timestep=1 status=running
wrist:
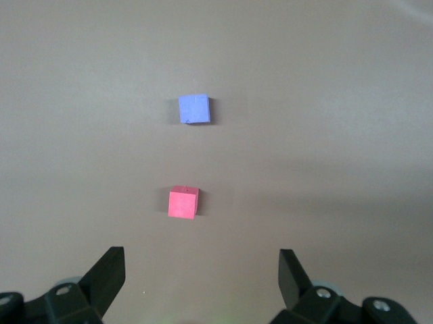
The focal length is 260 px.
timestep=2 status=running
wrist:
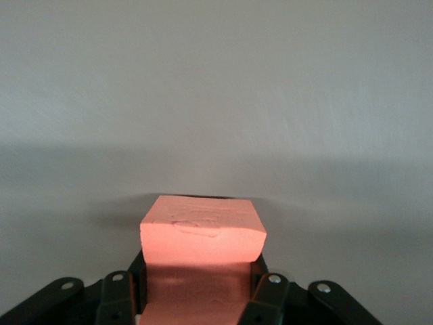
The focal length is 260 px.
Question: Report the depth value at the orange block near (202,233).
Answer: About 13.5 centimetres

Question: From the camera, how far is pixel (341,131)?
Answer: About 20.5 centimetres

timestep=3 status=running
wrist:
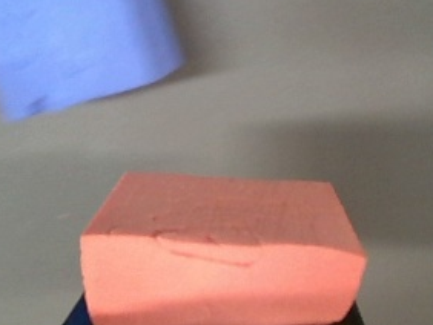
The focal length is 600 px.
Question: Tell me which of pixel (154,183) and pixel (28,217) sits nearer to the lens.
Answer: Pixel (154,183)

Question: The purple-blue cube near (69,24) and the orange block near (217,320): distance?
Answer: About 14.0 centimetres

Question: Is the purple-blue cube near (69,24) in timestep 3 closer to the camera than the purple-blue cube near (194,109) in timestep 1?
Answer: Yes

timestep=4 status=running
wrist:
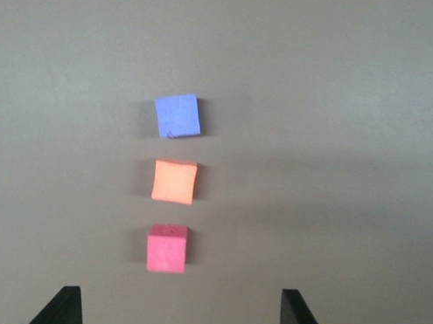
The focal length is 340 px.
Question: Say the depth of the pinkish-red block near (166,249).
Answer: About 53.1 centimetres

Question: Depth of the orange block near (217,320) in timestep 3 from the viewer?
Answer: About 13.5 centimetres

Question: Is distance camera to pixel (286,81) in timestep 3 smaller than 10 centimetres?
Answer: No

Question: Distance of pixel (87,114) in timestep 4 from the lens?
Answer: About 55.6 centimetres

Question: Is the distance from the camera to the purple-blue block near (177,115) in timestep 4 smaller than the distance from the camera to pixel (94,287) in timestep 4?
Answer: Yes

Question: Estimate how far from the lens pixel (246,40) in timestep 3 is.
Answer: About 27.7 centimetres

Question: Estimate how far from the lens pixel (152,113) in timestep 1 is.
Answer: About 62.7 centimetres

